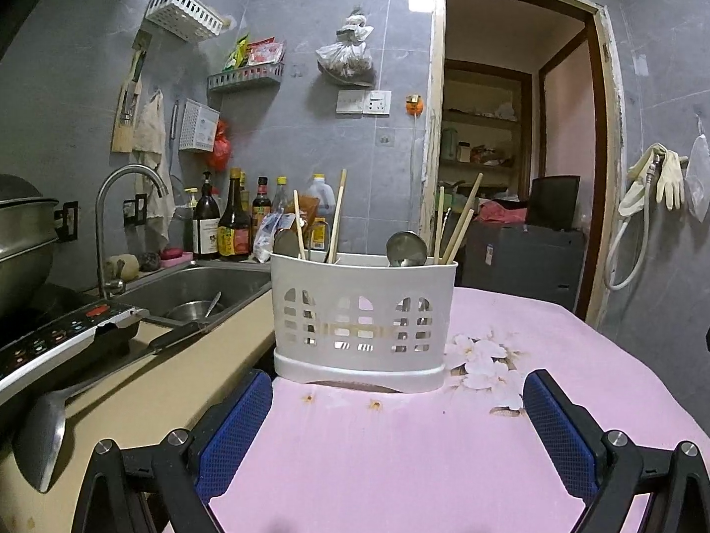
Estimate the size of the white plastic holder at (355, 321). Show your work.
Real size ≈ 17.6 cm
Edge pixels: (273, 316), (447, 327)
Apparent size = sqrt((447 - 273)^2 + (327 - 316)^2) = 174 px
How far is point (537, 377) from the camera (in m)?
0.10
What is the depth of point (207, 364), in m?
0.29
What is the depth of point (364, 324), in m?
0.28
